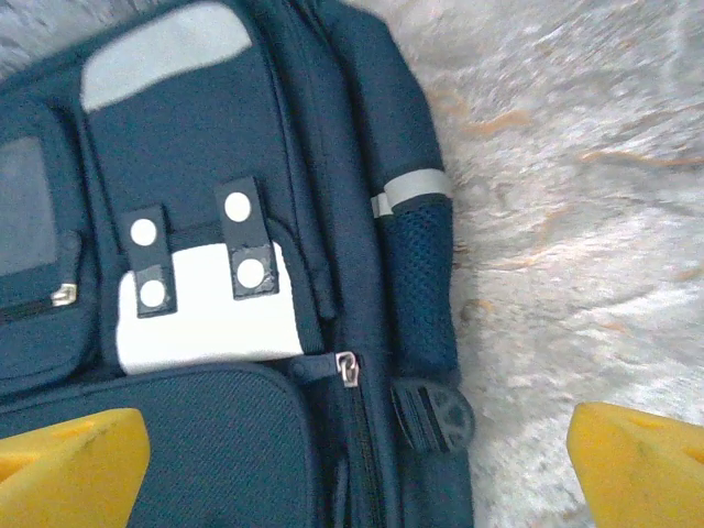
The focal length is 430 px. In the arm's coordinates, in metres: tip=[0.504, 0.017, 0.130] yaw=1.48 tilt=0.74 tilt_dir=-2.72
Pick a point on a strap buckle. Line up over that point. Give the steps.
Strap buckle: pixel (435, 416)
Where the gripper would land: (440, 391)
Offset right in the image ≈ -0.003 m
Offset up in the image ≈ -0.009 m
Image right, in the arm's axes = (cos(yaw), sin(yaw)) = (cos(1.48), sin(1.48)) = (0.091, 0.996)
Image up, in the arm's axes = (-sin(yaw), cos(yaw)) = (-0.996, 0.091)
Move = offset right × image right + offset up × image up = -0.003 × (0.091, 0.996) + (-0.009) × (-0.996, 0.091) = (0.009, -0.004) m
Target = tip + move = (0.504, 0.017) + (0.009, -0.004) = (0.513, 0.013) m
Distance to move = √(0.009² + (-0.004)²) = 0.010 m
Lined up to begin with (within 0.02 m)? 0.010 < 0.02, so yes
